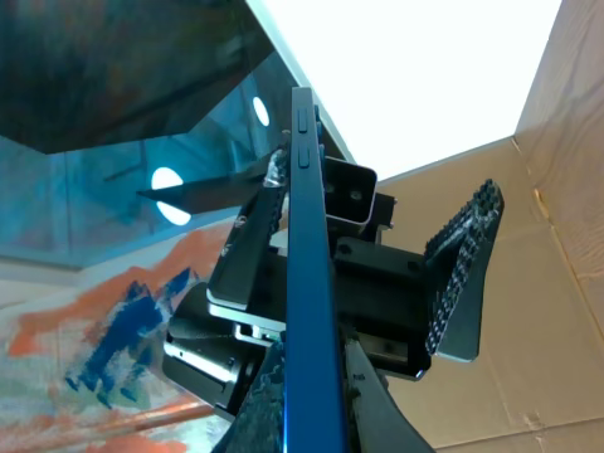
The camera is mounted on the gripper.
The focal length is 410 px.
**Question:** What's the camera depth reading for pixel <76, 256>? No need to be exact. Reply in plain English.
**Answer:** Close to 136 centimetres.

**Question:** Tell me how far into the scene pixel <181, 267> sits, measured from the camera. No need to be exact. Reply in plain English.
**Answer:** It's 116 centimetres away.

**Question:** how far pixel <574, 181> from pixel <600, 238>
No need to be exact. Reply in plain English.
**Answer:** Roughly 10 centimetres in a straight line.

